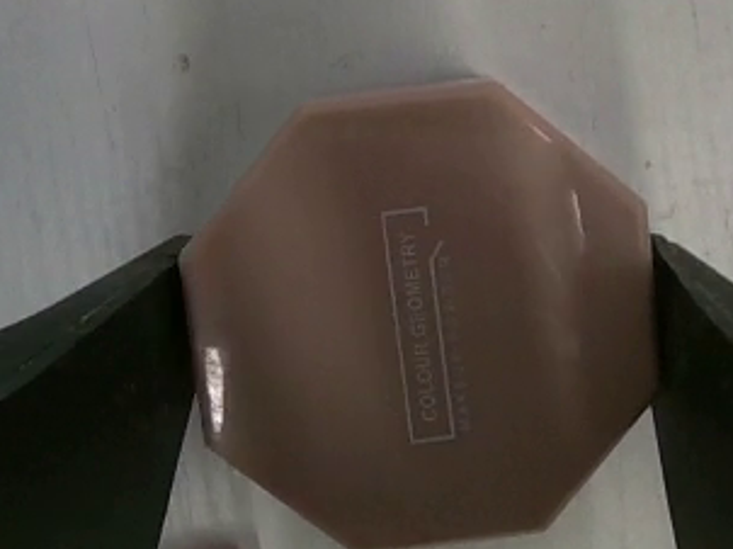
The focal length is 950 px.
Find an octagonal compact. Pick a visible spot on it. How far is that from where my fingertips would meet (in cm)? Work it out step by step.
Where the fingertips would meet: pixel (423, 261), depth ~ 14.9 cm
Octagonal compact: pixel (418, 287), depth ~ 12.3 cm
Ahead = object depth - fingertip depth = 12.3 - 14.9 = -2.6 cm
Right of the fingertips ~ 0.0 cm
Down from the fingertips ~ 0.1 cm
Straight-line distance = sqrt(ahead**2 + right**2 + down**2) = sqrt((-2.6)**2 + 0.0**2 + 0.1**2) = 2.6 cm
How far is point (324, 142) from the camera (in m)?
0.124
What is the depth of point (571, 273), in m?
0.125
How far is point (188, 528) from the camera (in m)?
0.156
